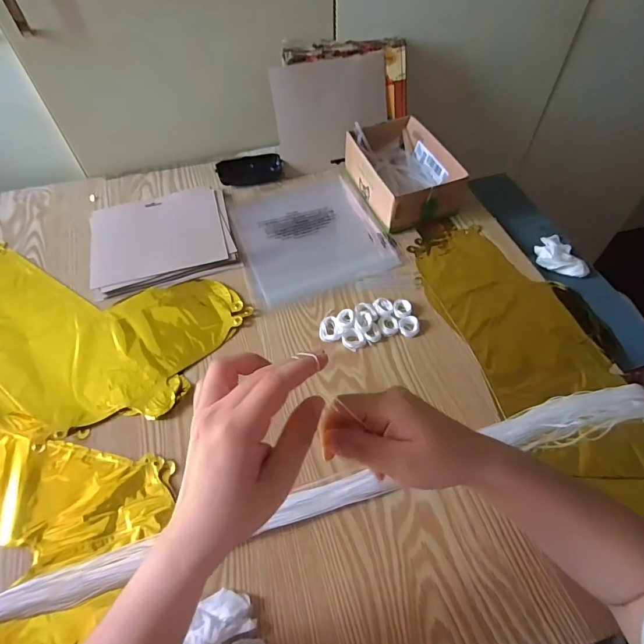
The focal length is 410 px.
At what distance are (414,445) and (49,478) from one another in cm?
39.7

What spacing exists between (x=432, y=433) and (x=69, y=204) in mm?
702

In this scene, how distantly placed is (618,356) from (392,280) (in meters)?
0.31

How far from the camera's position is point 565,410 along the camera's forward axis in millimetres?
455

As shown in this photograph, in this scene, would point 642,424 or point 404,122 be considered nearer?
point 642,424

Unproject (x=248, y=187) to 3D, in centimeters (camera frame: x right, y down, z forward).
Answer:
(-12.7, -23.3, 71.6)

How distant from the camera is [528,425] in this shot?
1.463ft

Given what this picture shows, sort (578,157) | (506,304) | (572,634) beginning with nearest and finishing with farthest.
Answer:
(572,634) → (506,304) → (578,157)

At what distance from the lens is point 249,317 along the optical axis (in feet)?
1.80

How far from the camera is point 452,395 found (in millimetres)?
480

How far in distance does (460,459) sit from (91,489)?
0.37 m

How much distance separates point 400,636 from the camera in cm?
35.6

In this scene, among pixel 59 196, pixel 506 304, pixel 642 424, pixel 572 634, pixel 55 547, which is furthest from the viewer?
pixel 59 196

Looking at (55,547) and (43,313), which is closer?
(55,547)

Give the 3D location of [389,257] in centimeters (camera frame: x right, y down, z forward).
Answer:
(9.9, -9.6, 60.8)

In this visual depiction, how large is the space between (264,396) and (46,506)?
0.34 m

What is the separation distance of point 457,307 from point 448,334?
4.5 centimetres

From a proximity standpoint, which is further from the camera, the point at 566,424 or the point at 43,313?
the point at 43,313

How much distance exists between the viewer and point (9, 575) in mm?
387

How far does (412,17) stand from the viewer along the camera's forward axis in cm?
70.5

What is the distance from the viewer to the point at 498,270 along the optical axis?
587 millimetres

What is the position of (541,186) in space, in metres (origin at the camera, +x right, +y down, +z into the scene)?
(0.775, -0.479, 1.458)

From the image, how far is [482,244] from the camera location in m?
0.62
